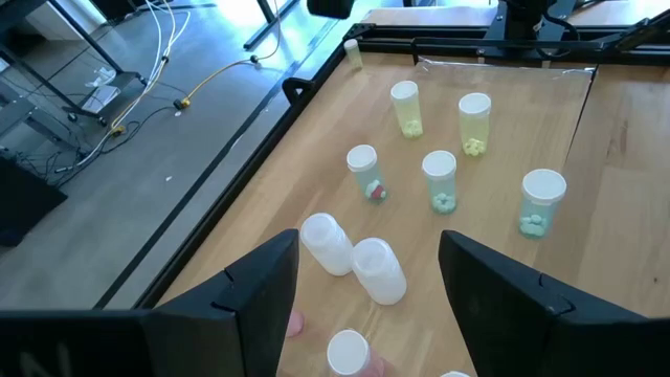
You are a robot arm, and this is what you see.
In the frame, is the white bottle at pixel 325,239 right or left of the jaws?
left
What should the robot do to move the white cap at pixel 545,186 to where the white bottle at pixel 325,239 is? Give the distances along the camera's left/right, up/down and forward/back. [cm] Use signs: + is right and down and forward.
-15.3, 4.1, 3.6
